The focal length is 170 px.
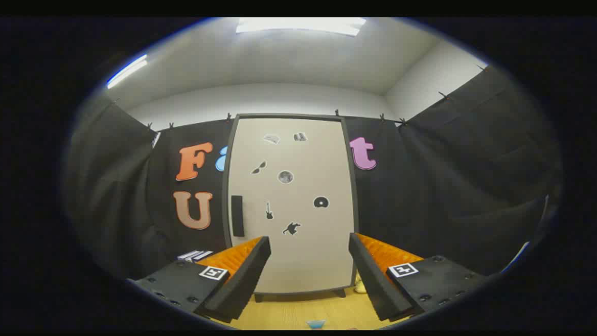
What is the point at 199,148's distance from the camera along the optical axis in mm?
1075

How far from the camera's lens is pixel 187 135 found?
1119mm

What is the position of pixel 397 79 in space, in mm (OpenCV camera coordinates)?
(1537, -1698, 1976)

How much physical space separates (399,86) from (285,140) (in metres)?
2.58

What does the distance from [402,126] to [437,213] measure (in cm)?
87.3

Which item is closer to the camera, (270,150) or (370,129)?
(270,150)

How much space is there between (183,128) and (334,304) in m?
1.69

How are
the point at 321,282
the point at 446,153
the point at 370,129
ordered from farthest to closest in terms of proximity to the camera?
1. the point at 370,129
2. the point at 446,153
3. the point at 321,282

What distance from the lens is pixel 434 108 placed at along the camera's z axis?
907mm

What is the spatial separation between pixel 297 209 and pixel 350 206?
0.560 feet

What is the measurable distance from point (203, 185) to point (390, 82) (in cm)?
294.7

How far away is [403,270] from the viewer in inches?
2.65

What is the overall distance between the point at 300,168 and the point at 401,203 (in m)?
0.88

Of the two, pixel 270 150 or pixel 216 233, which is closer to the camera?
pixel 270 150

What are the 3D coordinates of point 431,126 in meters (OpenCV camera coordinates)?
(1.000, -0.393, 0.942)

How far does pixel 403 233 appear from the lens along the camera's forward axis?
90.7 centimetres

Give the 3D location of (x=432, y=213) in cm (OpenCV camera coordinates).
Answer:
(90.3, 33.3, 82.1)

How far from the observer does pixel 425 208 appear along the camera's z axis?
887 mm

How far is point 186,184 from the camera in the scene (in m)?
0.99

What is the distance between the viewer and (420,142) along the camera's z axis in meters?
1.03

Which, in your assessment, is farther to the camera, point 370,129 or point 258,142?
point 370,129

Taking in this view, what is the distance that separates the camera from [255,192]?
487 mm

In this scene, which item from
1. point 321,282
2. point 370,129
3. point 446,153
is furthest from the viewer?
point 370,129
